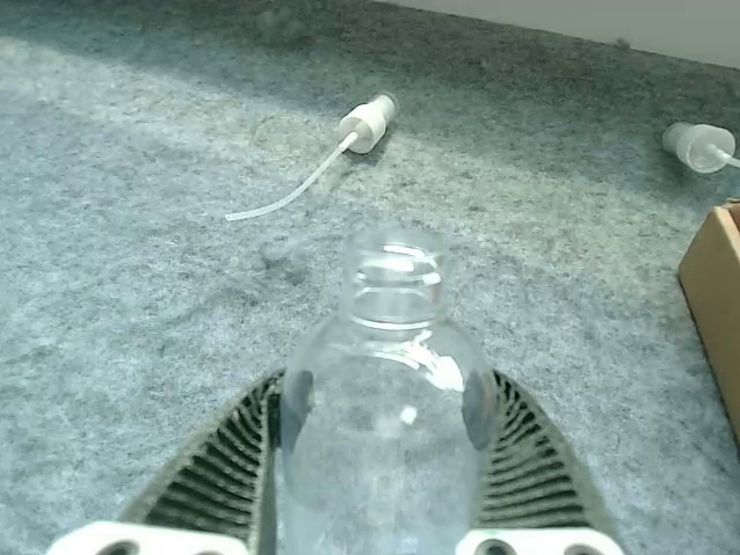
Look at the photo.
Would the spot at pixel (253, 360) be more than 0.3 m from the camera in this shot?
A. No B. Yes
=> A. No
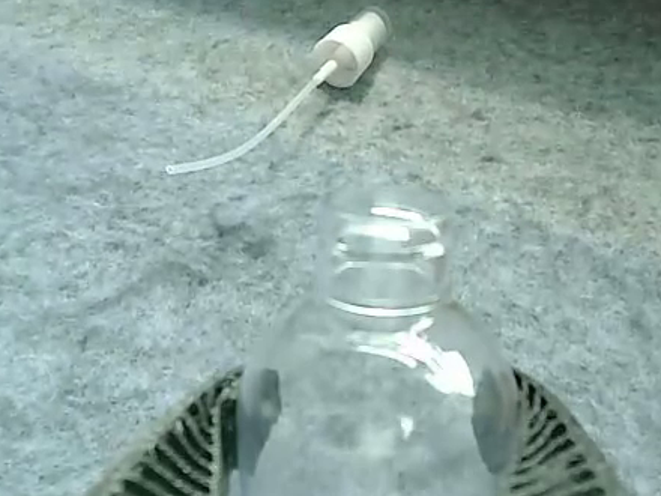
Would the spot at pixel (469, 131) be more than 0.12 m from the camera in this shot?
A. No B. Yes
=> B. Yes
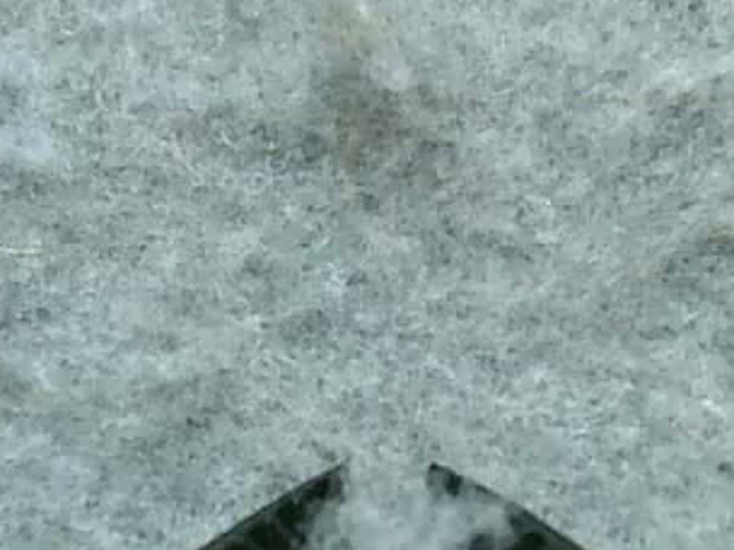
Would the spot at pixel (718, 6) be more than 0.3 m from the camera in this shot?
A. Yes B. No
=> B. No
